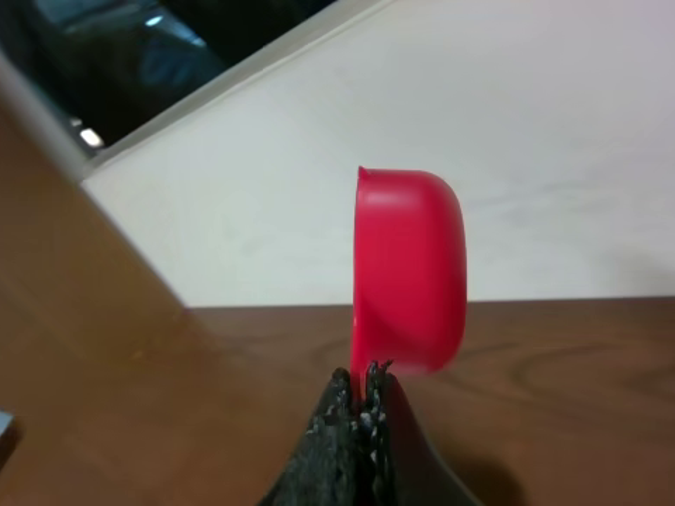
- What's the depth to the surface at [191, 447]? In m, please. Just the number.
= 0.633
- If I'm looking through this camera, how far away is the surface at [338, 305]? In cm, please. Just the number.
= 74.4
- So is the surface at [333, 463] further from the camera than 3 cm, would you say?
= Yes.
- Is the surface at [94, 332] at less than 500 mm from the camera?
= No.
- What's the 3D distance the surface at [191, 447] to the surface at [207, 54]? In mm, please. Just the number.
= 581
